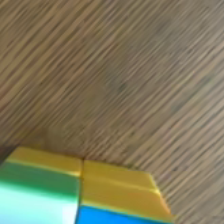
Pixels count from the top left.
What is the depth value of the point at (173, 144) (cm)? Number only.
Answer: 16.2
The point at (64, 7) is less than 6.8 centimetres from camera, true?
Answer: No
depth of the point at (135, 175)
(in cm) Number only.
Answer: 15.4
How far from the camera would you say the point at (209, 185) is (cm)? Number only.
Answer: 16.4
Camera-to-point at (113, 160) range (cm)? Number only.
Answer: 16.1
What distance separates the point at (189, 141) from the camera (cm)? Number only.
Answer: 16.2
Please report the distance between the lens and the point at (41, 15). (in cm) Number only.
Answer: 15.3
